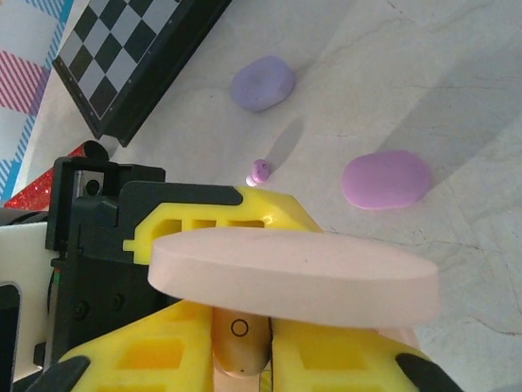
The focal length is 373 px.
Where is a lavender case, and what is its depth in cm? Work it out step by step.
Pixel: (261, 82)
Edges: (233, 100), (291, 69)
Apparent size = √((291 − 233)² + (100 − 69)²) = 66 px
Physical size ≈ 5.9 cm
Distance = focal length × physical size ÷ apparent size = 373 × 5.9 ÷ 66 = 33.3 cm
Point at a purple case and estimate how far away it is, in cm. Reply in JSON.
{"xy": [385, 179], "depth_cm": 26.1}
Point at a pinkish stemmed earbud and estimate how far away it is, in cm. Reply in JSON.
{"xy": [240, 341], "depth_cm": 8.3}
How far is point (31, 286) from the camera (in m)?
0.127
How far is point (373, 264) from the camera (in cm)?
6.6
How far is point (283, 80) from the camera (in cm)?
32.6
